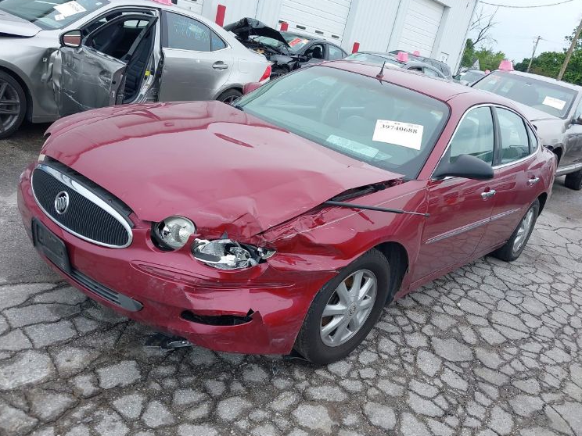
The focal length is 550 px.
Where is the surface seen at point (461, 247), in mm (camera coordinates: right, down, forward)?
(1240, 214, 3969)

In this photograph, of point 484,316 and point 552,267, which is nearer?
point 484,316

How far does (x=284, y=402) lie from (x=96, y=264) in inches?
44.7

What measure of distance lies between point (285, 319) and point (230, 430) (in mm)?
546

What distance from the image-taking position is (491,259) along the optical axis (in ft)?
18.2

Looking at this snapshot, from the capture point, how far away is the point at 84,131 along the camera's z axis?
301 centimetres

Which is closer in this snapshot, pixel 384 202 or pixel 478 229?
pixel 384 202

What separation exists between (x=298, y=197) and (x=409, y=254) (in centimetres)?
97

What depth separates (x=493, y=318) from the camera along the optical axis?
13.9 feet

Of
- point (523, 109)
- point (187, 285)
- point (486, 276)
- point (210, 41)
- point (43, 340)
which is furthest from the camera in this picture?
point (523, 109)

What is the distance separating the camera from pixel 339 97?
12.6 feet

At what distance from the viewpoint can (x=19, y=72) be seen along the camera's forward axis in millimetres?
5184

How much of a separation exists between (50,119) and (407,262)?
4.11 meters

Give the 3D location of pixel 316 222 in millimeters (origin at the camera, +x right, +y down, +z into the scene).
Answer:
(122, 20, 2612)

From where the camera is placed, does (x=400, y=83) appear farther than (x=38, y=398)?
Yes

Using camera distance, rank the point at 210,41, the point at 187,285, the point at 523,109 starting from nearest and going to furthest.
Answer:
1. the point at 187,285
2. the point at 210,41
3. the point at 523,109

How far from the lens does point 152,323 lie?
2.51 meters

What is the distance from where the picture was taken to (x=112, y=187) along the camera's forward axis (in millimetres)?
2549

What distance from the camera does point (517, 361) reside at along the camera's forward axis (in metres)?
3.68

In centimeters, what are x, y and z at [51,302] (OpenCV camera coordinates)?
(-136, 48, 314)

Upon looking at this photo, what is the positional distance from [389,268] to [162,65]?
3402mm

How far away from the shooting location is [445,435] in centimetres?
280

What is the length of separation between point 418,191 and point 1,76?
4.07 metres
